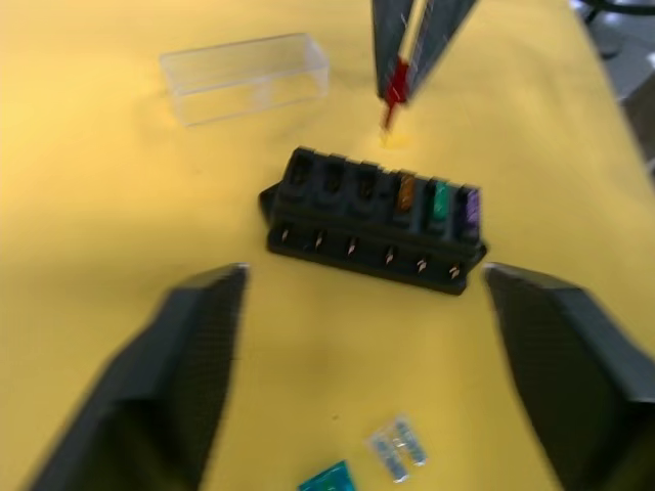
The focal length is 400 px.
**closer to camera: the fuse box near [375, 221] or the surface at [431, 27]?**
surface at [431, 27]

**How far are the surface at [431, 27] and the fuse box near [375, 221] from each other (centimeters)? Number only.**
7.5

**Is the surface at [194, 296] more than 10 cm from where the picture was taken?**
No

